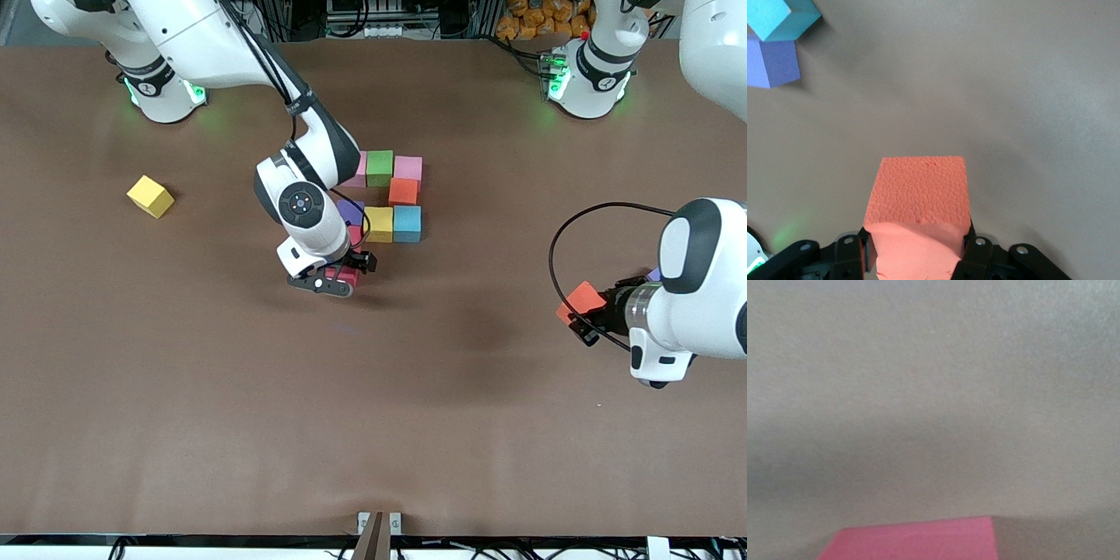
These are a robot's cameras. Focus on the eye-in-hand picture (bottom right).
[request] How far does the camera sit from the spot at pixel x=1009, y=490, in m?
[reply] Roughly 0.171 meters.
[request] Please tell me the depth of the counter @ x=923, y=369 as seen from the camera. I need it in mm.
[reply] Roughly 168 millimeters.
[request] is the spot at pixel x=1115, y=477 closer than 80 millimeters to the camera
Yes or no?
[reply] No.
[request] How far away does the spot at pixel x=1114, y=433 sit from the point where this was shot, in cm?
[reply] Roughly 16.6 centimeters.
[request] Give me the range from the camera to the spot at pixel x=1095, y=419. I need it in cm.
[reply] Roughly 16.6 centimeters.
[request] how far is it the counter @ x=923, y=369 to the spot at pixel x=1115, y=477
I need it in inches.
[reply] Roughly 3.2 inches.
